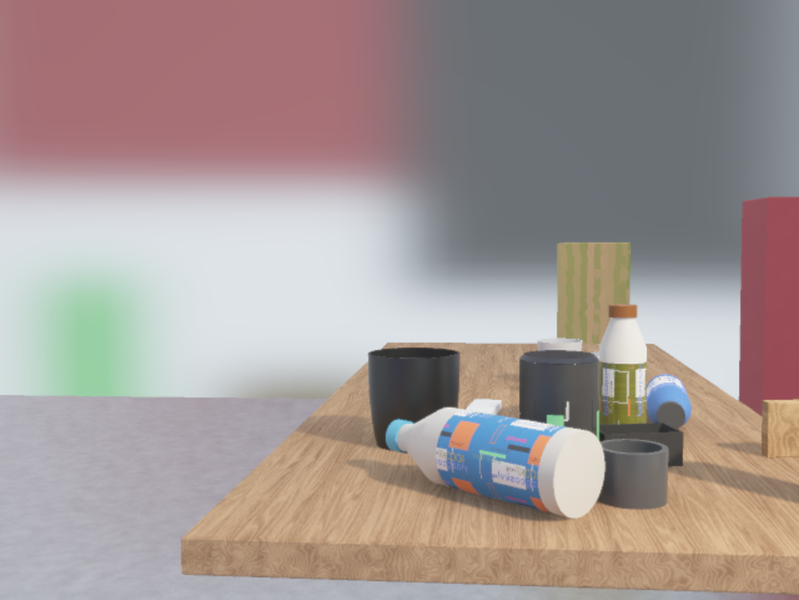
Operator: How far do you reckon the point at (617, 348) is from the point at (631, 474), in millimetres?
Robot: 241 millimeters
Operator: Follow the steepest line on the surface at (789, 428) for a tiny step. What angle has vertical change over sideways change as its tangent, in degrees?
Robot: 90°
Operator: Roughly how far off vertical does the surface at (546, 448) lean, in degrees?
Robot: 42°
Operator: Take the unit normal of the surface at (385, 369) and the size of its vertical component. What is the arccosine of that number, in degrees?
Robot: 90°
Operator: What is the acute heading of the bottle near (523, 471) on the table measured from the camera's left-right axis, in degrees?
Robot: 46°
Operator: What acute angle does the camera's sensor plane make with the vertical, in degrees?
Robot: 4°
